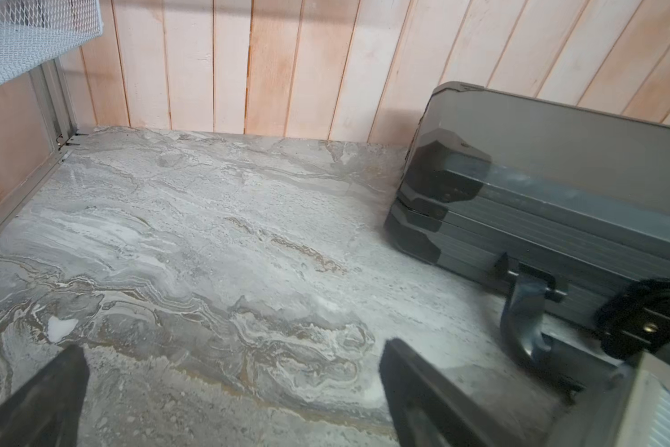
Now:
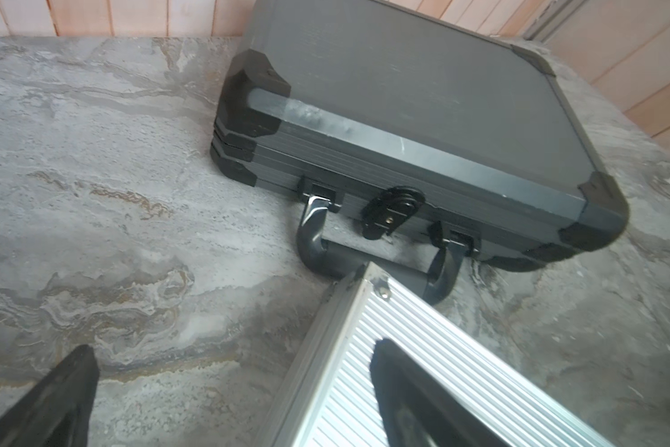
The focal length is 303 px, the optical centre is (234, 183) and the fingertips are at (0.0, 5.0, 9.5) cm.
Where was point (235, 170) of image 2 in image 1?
[414, 242]
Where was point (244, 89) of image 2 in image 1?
[440, 155]
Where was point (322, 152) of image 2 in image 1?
[534, 224]
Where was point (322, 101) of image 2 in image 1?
[531, 171]
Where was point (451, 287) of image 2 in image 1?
out of view
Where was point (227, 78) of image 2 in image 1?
[417, 150]
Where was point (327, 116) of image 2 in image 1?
[541, 182]
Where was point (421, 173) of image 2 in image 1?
out of view
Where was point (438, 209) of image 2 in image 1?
out of view
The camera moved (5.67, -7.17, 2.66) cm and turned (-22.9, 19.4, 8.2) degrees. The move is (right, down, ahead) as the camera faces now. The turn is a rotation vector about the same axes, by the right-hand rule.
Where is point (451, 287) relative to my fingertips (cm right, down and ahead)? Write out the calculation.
In image 1: out of view, so can't triangulate
Depth by eye ≈ 24.6 cm
Right of the camera ≈ 17.7 cm
Down from the camera ≈ 7.9 cm
From the fingertips = (right, down, depth) - fingertips = (17.7, 7.9, 24.6) - (0.0, 5.0, 9.5) = (17.7, 2.9, 15.1) cm
Would the fingertips close on that exact spot? no
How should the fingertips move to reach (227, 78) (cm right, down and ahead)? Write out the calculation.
In image 1: (417, 150)
Lens distortion: small
Without the rotation = (417, 150) rotated by (22.9, -19.4, -8.2) degrees = (297, 8)
Parallax in x = 297 - 227 = 70 px
Pixels from centre = 297 - 234 = 63 px
Depth = (focal length · move right - pixels from centre · move ahead) / parallax = (303 · 5.67 - 63 · 2.66) / 70 = (1718.01 - 167.58) / 70 = 1550.43 / 70 = 22.1 cm
Right of the camera ≈ -0.5 cm
Down from the camera ≈ -7.2 cm
From the fingertips = (right, down, depth) - fingertips = (-0.5, -7.2, 22.1) - (0.0, 5.0, 9.5) = (-0.5, -12.2, 12.6) cm
Would the fingertips close on that exact spot? no
